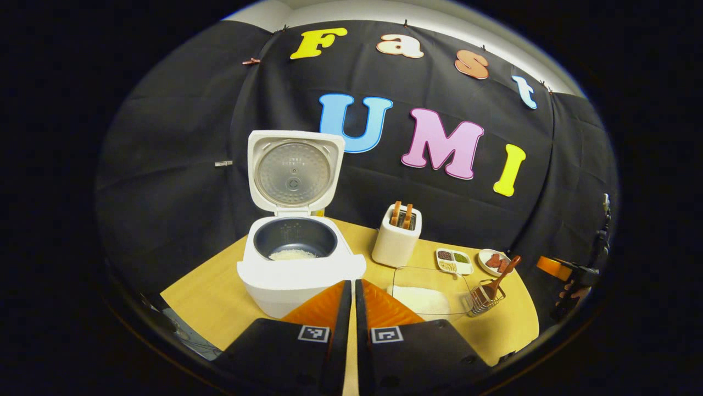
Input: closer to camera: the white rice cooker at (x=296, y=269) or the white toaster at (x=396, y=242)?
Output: white rice cooker
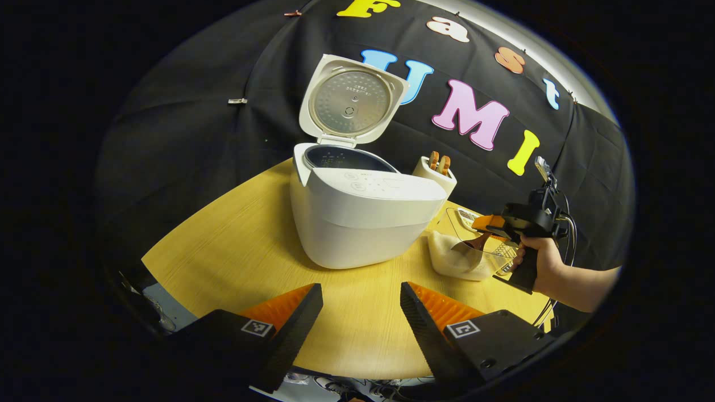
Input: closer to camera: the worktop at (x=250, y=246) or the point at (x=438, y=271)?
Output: worktop at (x=250, y=246)
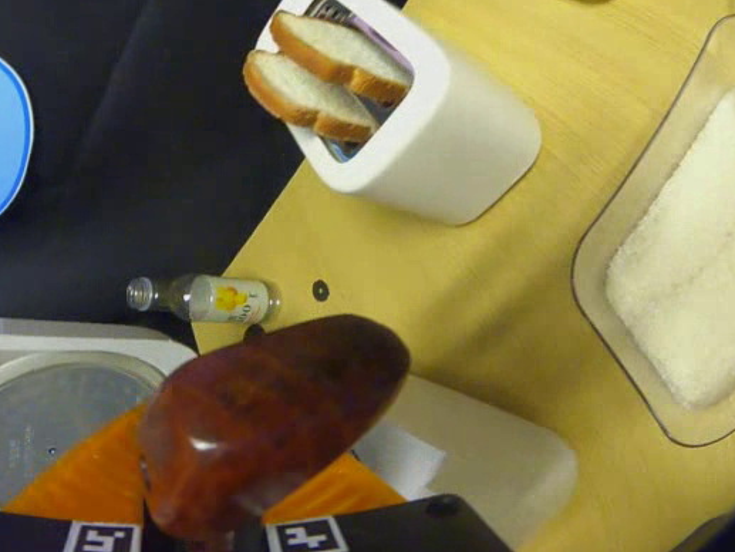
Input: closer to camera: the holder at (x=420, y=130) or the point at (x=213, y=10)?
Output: holder at (x=420, y=130)
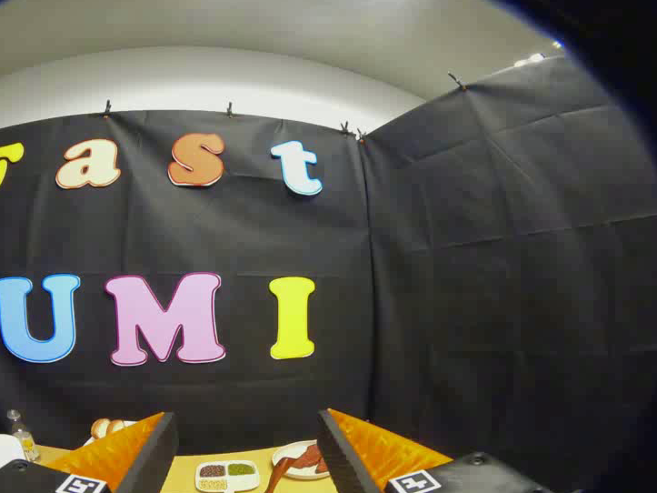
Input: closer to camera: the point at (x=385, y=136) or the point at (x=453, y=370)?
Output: point at (x=453, y=370)
